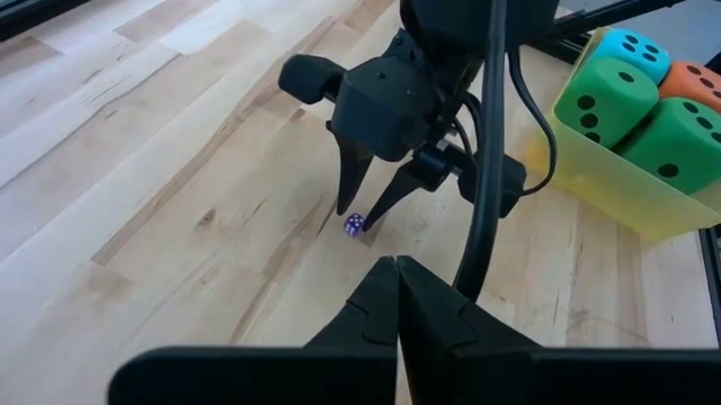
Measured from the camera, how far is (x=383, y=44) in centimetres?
47.4

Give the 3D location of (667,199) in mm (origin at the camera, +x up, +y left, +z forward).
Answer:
(6, -285, 339)

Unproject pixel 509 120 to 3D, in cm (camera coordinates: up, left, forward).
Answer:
(10.3, -17.7, 44.1)

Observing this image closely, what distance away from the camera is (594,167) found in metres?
0.359

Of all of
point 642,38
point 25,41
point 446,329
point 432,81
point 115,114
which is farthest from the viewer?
point 642,38

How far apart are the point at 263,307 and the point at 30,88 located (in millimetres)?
297

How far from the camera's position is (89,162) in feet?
0.978

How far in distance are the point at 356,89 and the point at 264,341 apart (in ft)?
0.586

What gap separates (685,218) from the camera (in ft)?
1.121

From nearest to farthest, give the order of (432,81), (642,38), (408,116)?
(408,116) → (432,81) → (642,38)

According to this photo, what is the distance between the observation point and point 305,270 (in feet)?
0.937

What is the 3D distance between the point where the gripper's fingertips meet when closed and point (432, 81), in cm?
14.0

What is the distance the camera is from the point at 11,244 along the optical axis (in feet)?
0.828

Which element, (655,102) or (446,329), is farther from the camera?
(655,102)

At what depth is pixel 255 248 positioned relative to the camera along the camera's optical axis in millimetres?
287

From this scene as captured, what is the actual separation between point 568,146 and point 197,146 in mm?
354

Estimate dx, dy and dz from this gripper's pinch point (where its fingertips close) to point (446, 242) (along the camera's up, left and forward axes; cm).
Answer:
(-1.4, -6.4, 21.7)

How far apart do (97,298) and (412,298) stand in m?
0.256

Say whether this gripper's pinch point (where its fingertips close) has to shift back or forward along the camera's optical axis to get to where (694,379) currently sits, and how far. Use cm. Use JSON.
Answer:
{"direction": "back", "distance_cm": 7.3}

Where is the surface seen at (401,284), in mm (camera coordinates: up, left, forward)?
(-18, -9, 86)

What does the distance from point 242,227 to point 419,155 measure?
0.499ft

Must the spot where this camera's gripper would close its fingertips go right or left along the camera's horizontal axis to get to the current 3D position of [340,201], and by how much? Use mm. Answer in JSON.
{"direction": "left", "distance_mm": 29}

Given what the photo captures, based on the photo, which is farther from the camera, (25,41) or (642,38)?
(642,38)

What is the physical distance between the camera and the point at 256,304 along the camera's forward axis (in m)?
0.264

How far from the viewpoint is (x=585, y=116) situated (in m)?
0.401

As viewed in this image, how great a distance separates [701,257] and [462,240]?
273mm

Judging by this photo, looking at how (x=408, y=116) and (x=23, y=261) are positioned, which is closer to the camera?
(x=408, y=116)
